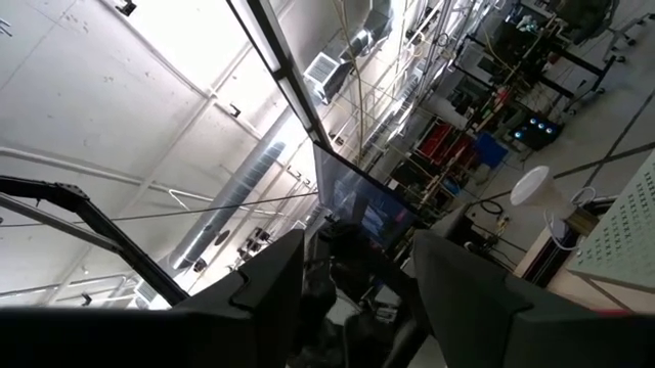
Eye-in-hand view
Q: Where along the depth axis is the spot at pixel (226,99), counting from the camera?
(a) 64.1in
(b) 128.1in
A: (b)
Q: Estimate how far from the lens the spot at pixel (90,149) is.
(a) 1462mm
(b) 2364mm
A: (b)
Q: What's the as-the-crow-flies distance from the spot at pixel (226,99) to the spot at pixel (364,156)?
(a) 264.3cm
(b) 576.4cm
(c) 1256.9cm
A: (a)
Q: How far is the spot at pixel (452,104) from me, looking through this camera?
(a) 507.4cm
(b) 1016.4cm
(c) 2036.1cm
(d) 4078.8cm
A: (a)
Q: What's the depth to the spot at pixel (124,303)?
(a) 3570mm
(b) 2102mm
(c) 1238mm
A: (a)
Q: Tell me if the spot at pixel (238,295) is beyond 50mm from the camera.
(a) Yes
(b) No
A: (a)
